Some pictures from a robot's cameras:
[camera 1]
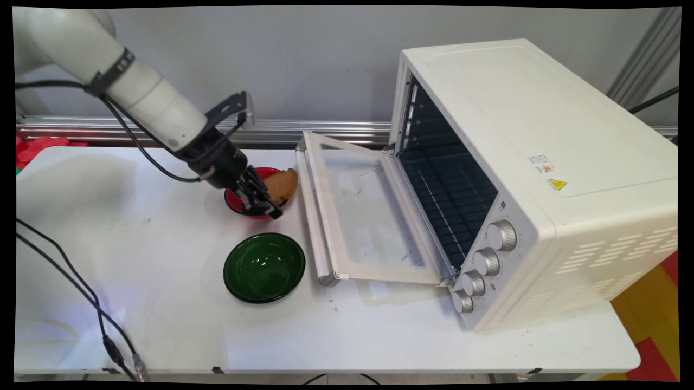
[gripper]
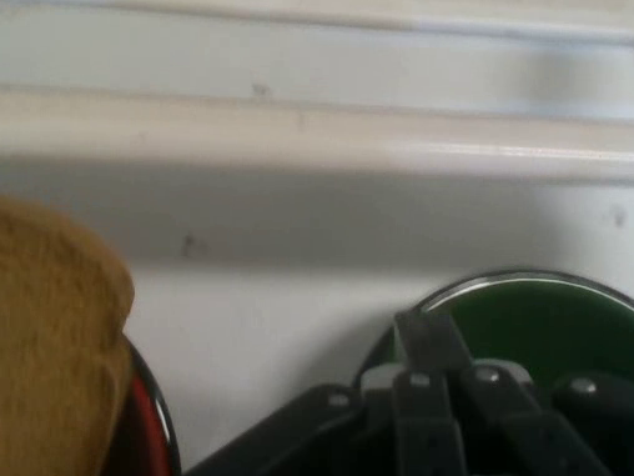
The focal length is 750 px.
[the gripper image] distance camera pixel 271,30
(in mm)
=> 349 millimetres
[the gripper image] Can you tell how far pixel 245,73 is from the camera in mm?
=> 342 millimetres
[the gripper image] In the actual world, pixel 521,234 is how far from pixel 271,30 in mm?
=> 149 millimetres
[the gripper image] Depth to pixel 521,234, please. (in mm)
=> 352 millimetres
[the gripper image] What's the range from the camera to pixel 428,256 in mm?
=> 341 millimetres
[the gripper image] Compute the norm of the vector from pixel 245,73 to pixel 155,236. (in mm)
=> 86 millimetres
